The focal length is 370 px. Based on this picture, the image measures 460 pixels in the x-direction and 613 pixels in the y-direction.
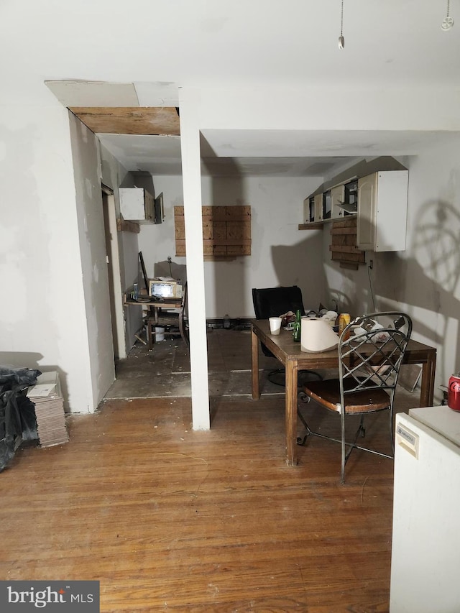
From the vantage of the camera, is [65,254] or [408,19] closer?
[408,19]

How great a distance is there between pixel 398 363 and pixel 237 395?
164 cm

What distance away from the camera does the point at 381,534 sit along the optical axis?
70.1 inches

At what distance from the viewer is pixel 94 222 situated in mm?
3338

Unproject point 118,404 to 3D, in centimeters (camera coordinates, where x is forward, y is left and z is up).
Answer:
(329, 100, -88)

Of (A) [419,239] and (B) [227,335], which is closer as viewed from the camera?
(A) [419,239]

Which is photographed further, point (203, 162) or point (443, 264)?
point (203, 162)

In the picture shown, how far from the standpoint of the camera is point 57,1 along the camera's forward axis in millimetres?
1606

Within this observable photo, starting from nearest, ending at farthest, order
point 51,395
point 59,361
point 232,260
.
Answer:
point 51,395 → point 59,361 → point 232,260

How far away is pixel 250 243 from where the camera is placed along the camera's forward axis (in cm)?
609

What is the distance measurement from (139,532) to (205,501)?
15.0 inches

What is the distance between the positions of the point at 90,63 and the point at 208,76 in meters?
0.71

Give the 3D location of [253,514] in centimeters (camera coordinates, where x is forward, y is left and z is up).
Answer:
(192, -12, -109)

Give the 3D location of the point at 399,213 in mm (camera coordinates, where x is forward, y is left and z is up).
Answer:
(3443, -1586, 869)

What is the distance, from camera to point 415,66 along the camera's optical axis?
2.28 meters

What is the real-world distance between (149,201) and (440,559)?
5.03 metres

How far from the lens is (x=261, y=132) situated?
2.63 m

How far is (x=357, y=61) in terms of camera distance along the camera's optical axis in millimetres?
2199

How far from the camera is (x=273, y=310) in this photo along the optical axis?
373cm

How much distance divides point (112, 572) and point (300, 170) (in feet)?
17.4

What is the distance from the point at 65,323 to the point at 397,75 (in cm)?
302

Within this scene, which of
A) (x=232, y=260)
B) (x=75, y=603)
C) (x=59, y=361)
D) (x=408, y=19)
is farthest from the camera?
(x=232, y=260)

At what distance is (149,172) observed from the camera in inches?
219
